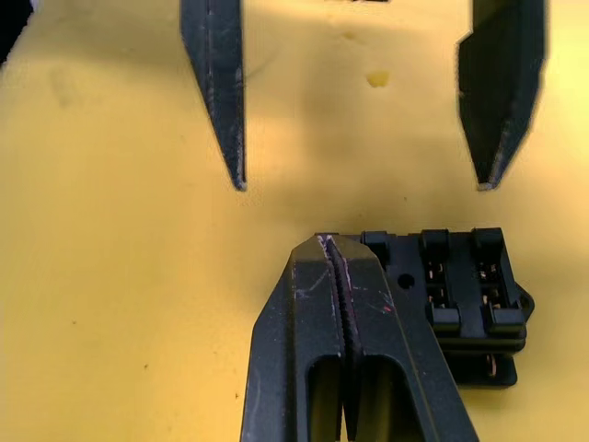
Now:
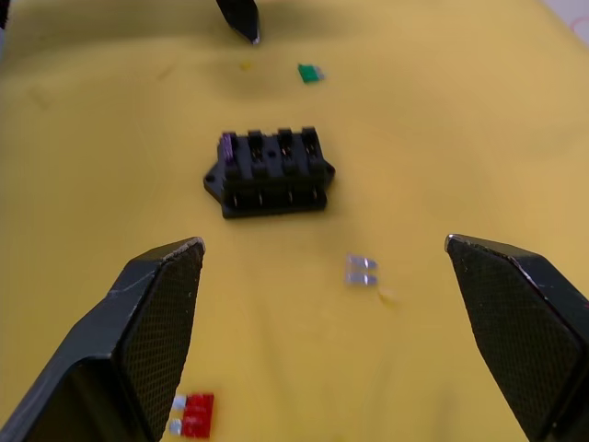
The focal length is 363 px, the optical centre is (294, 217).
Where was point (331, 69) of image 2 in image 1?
hidden
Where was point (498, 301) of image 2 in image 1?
on the gripper
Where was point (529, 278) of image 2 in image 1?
on the gripper
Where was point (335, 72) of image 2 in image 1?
hidden
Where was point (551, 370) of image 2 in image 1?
on the gripper
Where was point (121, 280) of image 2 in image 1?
on the gripper
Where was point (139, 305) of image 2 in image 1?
on the gripper
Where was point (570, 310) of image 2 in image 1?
on the gripper
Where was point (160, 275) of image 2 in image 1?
on the gripper
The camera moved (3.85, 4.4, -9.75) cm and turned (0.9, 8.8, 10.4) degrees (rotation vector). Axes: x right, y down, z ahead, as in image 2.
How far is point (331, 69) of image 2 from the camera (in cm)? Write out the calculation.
Match in image 1: hidden, so can't triangulate
Estimated depth ≈ 28.7 cm
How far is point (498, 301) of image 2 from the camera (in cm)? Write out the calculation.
Match in image 1: it moves with the camera, so can't triangulate
Estimated depth ≈ 7.8 cm
